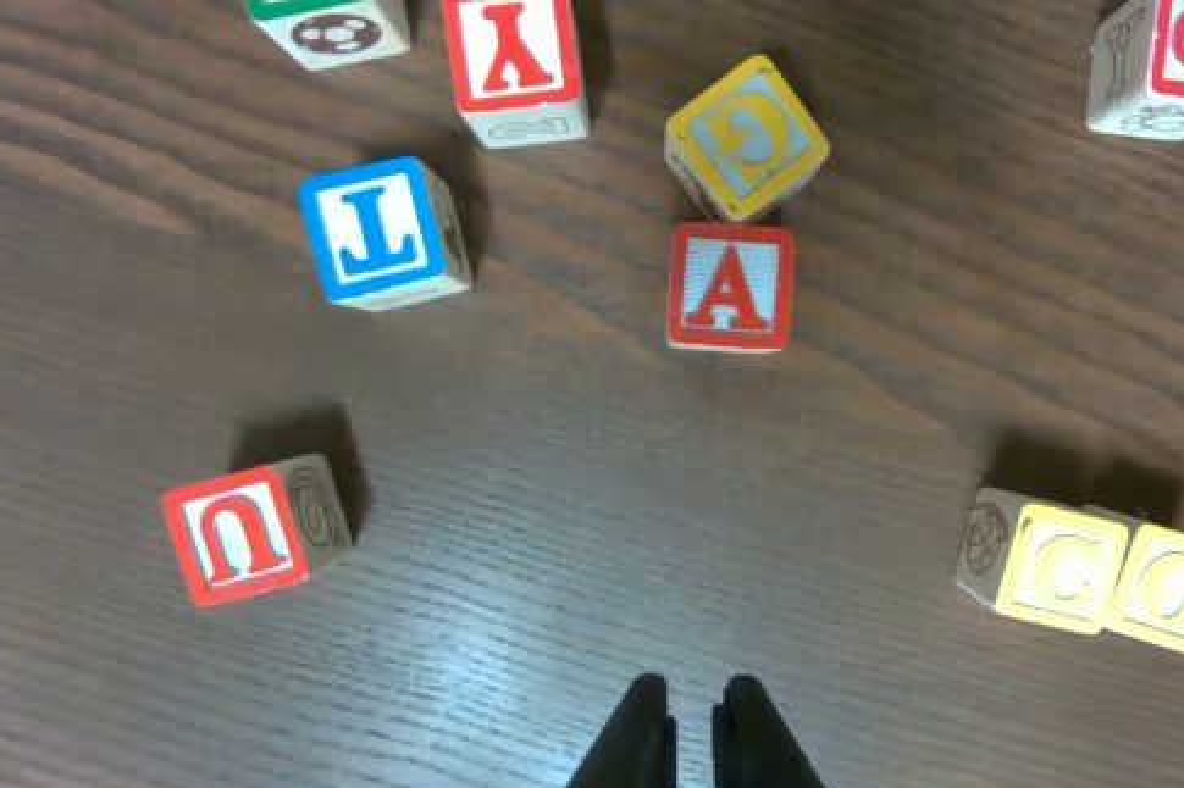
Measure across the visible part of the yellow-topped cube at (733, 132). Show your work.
Physical size ≈ 3.2 cm
Edge pixels: (705, 94), (784, 199)
Size in the image = √((784 - 705)² + (199 - 94)²) = 131 px
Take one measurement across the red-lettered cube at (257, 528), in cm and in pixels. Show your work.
Physical size ≈ 3.0 cm
Edge pixels: (243, 471), (274, 589)
Size in the image = √((274 - 243)² + (589 - 471)²) = 122 px
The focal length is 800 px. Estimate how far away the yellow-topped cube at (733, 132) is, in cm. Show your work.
Depth = focal length × physical size / size in the image = 800 × 3.2 / 131 = 19.5 cm
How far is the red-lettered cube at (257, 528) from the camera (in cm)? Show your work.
Depth = focal length × physical size / size in the image = 800 × 3.0 / 122 = 19.7 cm
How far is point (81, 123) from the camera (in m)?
0.21
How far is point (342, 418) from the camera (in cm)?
22.4
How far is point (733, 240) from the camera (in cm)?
19.4
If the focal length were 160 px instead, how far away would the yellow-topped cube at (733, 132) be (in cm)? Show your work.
Depth = focal length × physical size / size in the image = 160 × 3.2 / 131 = 3.9 cm
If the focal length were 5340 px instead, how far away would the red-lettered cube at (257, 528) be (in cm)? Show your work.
Depth = focal length × physical size / size in the image = 5340 × 3.0 / 122 = 131.3 cm
